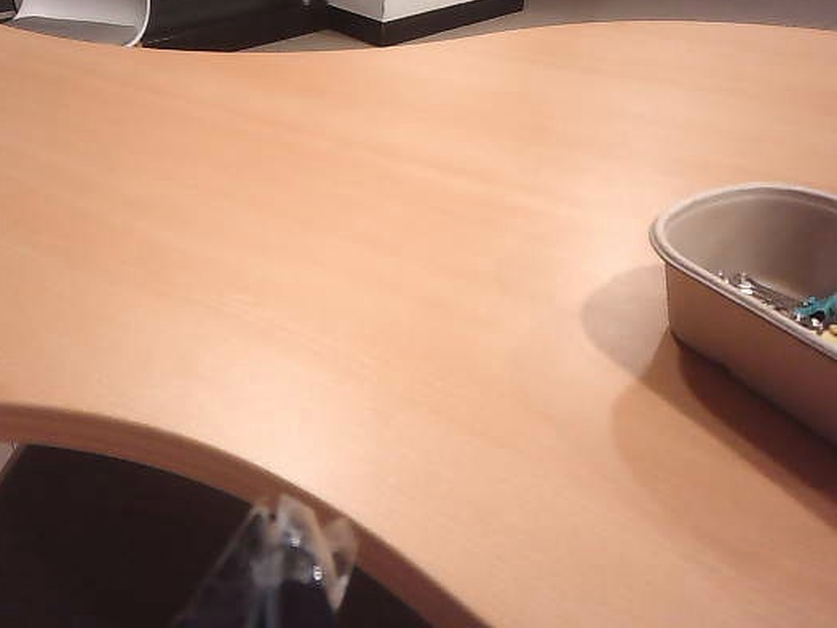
Question: How far does the camera sit from the beige moulded-pulp rectangular tray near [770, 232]? (Unit: mm)
Answer: ~359 mm

Question: In which lateral direction, left or right, does the beige moulded-pulp rectangular tray sit relative to the gripper?
Answer: Right

